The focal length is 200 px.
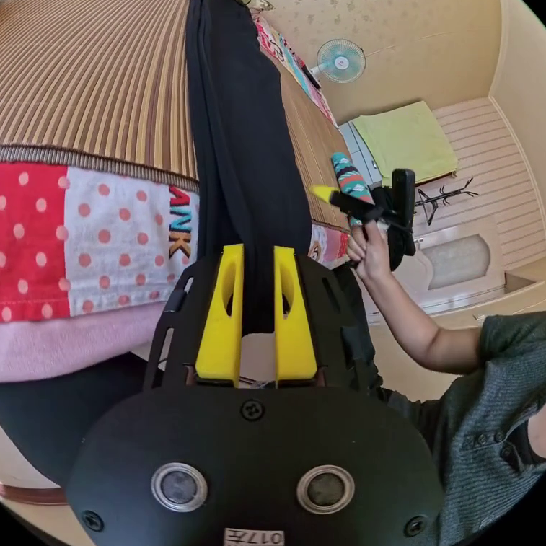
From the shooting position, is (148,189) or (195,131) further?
(195,131)

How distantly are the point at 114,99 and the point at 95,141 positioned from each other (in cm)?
6.0

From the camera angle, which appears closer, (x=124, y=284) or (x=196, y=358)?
(x=196, y=358)

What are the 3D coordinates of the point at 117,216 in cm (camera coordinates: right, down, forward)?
(-12.1, -4.2, 12.6)

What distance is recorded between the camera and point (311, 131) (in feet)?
2.303

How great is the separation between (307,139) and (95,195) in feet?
2.309

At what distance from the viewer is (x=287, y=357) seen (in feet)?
0.231

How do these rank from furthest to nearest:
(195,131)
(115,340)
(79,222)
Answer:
(195,131) > (115,340) > (79,222)

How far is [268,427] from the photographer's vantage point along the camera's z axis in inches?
1.84

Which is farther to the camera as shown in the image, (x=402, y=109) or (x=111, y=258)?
(x=402, y=109)

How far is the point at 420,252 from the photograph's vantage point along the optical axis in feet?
7.553

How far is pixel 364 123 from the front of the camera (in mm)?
1983

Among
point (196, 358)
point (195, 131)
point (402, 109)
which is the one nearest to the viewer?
point (196, 358)

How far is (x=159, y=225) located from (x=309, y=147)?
0.623m

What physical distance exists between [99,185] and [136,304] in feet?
0.350

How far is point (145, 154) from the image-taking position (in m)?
0.142

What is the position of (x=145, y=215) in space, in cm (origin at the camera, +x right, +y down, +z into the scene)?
(-10.8, -4.7, 14.7)

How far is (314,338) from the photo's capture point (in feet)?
0.252

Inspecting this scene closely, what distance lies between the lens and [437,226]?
83.13 inches

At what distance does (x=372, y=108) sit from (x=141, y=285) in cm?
306.0

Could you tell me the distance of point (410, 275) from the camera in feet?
7.948

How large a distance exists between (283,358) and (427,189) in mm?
2986

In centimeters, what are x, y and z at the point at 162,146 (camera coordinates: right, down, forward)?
(-10.9, -12.4, 15.8)
